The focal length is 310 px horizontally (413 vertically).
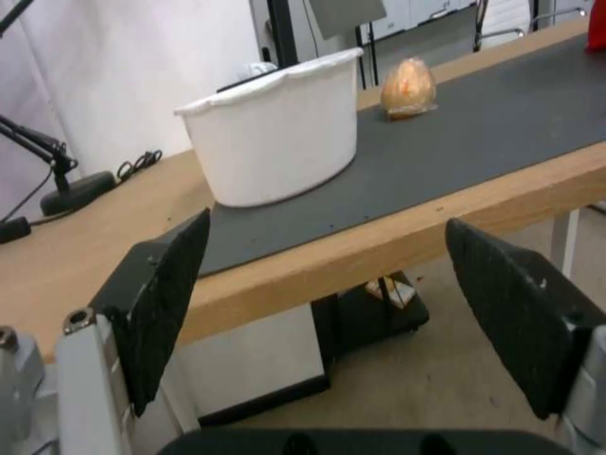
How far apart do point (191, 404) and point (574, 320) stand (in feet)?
4.139

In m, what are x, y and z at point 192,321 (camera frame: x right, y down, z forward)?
(-0.087, 0.056, 0.242)

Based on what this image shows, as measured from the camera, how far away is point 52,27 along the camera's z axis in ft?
2.398

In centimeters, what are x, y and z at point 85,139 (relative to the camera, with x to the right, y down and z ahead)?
(-57.7, -17.5, 80.8)

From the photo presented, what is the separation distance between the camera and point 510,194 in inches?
9.30

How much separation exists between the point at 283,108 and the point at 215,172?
0.099m

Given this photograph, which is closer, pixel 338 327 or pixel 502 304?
pixel 502 304

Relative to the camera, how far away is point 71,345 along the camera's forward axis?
0.224 feet

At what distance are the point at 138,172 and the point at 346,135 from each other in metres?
0.625

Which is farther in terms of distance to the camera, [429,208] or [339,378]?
[339,378]

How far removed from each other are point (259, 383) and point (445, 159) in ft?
3.352

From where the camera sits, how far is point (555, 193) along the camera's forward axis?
233 mm

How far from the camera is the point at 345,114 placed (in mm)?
335

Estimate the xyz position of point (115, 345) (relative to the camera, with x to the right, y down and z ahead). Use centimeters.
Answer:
(-4.6, 2.2, 7.5)

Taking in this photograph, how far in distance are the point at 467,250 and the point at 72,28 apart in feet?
3.127

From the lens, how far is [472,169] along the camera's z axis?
0.278m

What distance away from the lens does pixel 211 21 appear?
757mm

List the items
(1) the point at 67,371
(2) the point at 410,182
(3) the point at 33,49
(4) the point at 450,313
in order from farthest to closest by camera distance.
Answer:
1. (4) the point at 450,313
2. (3) the point at 33,49
3. (2) the point at 410,182
4. (1) the point at 67,371

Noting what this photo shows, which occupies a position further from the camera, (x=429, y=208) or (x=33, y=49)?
(x=33, y=49)

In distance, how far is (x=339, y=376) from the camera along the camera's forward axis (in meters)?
1.186

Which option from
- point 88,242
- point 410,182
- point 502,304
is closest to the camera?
point 502,304

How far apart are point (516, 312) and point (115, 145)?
94.1 cm

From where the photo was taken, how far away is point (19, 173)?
0.778 metres
